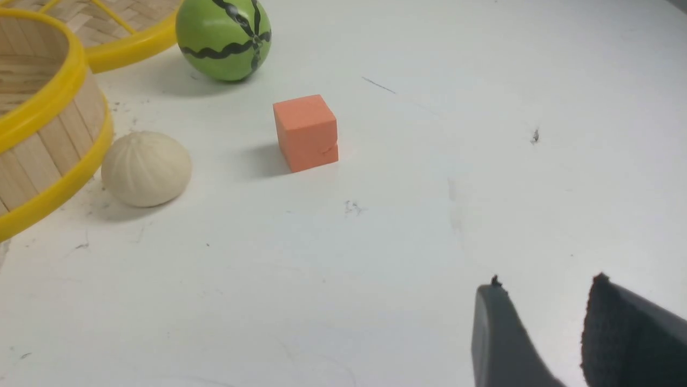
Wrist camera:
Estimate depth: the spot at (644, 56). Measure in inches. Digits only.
17.5
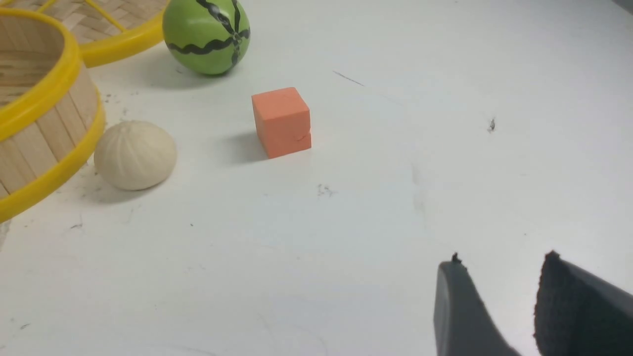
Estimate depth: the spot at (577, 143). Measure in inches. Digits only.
13.4
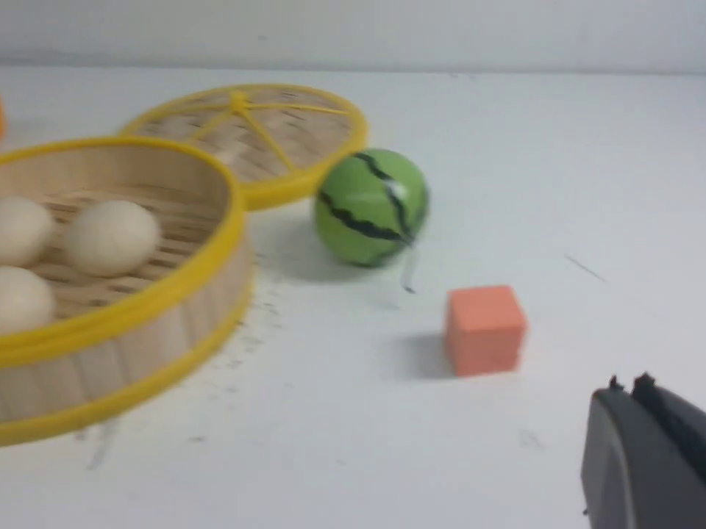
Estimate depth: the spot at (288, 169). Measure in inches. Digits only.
20.6
